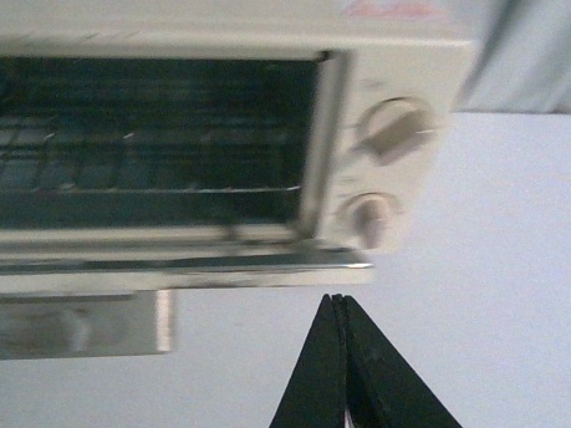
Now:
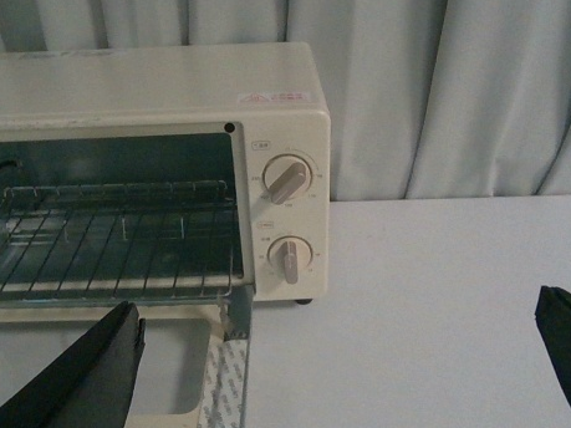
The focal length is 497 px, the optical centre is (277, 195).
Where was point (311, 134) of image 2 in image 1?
[444, 74]
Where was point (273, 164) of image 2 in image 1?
[380, 110]
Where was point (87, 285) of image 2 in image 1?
[99, 240]
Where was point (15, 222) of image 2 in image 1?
out of view
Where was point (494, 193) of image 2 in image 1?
[550, 109]
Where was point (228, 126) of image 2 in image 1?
[323, 53]
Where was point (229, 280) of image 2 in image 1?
[283, 237]
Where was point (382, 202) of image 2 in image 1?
hidden
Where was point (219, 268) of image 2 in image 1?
[264, 215]
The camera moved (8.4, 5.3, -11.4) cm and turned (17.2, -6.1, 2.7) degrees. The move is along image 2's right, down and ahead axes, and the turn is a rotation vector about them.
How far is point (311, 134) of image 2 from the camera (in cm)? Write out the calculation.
In image 1: (444, 74)
Lens distortion: small
Without the rotation = (444, 74) rotated by (-17.2, 6.1, -2.7) degrees = (497, 215)
Disparity in x = 497 - 311 = 186 px
Pixels from centre = 497 - 277 = 220 px
Depth = (focal length × move right - pixels from centre × move ahead) / disparity = (497 × 8.4 - 220 × (-11.4)) / 186 = (4174.8 - (-2508)) / 186 = 6682.8 / 186 = 35.9 cm
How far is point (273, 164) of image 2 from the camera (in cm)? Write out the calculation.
In image 1: (380, 110)
Lens distortion: small
Without the rotation = (380, 110) rotated by (-17.2, 6.1, -2.7) degrees = (435, 254)
Disparity in x = 435 - 273 = 162 px
Pixels from centre = 435 - 277 = 158 px
Depth = (focal length × move right - pixels from centre × move ahead) / disparity = (497 × 8.4 - 158 × (-11.4)) / 162 = (4174.8 - (-1801.2)) / 162 = 5976 / 162 = 36.9 cm
